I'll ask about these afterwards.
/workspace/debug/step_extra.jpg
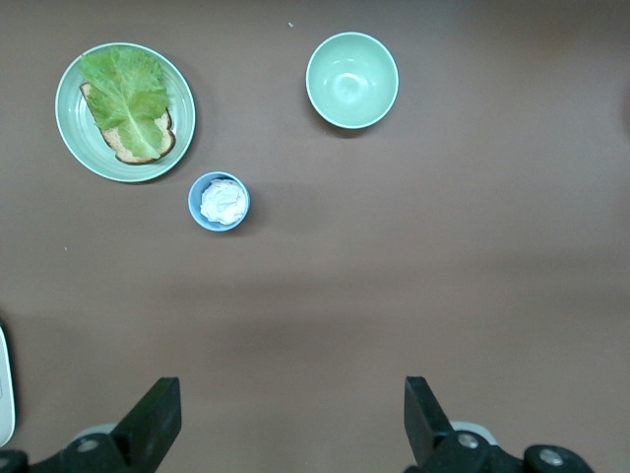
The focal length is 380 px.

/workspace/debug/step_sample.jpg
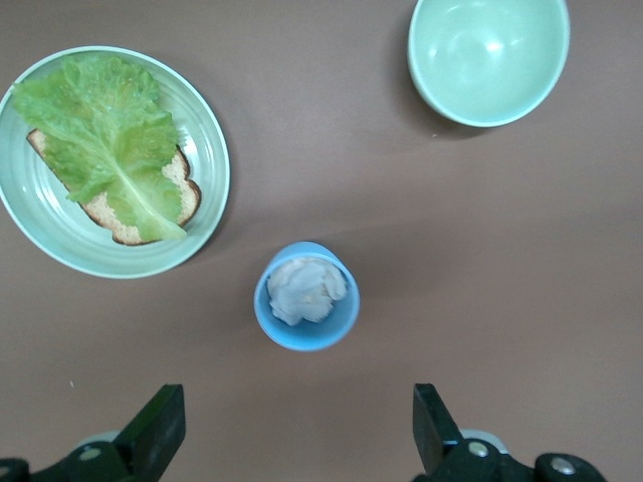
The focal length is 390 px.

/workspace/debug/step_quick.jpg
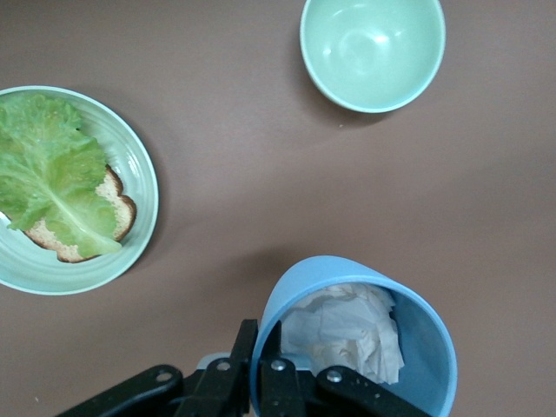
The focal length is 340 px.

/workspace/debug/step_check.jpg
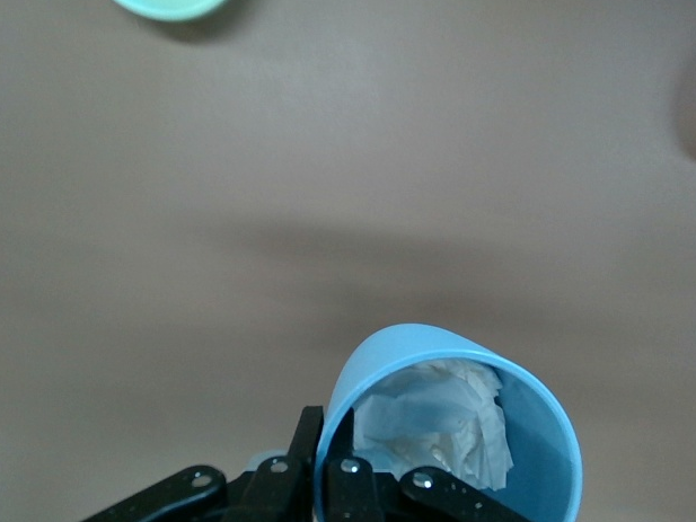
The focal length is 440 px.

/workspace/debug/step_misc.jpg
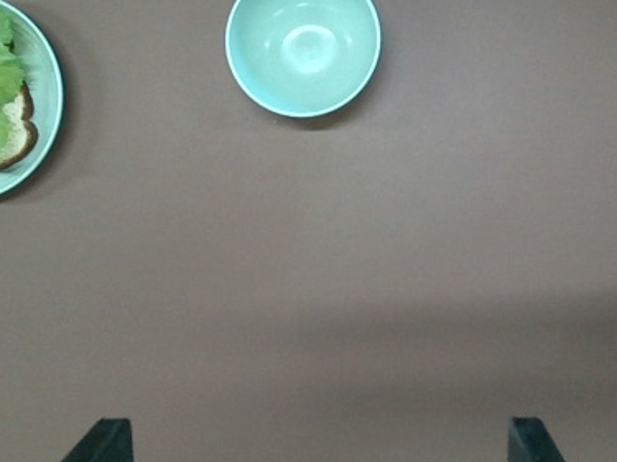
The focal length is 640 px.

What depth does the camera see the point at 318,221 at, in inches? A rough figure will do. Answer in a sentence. The point at 318,221 sits 24 in from the camera.
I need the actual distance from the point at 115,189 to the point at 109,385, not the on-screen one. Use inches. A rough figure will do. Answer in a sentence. Going straight from the point at 115,189 to the point at 109,385 covers 8 in.
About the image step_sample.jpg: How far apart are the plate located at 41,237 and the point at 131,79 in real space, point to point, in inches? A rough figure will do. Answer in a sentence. From the plate located at 41,237 to the point at 131,79 it is 6 in.
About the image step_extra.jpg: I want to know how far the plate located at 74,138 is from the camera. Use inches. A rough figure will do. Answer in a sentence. From where the picture was taken, the plate located at 74,138 is about 22 in away.
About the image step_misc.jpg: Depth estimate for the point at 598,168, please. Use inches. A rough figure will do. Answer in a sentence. The depth of the point at 598,168 is 22 in.
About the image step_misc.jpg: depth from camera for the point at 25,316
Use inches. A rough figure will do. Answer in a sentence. Judging by eye, the point at 25,316 is 26 in from the camera.
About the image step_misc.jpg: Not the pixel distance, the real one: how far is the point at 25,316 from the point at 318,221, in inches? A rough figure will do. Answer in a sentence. The estimated distance from the point at 318,221 to the point at 25,316 is 12 in.
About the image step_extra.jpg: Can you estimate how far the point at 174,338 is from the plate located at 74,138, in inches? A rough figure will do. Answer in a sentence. The Euclidean distance from the plate located at 74,138 to the point at 174,338 measures 14 in.
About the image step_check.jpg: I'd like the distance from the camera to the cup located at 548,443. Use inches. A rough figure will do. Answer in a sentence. The z-distance from the camera to the cup located at 548,443 is 6 in.
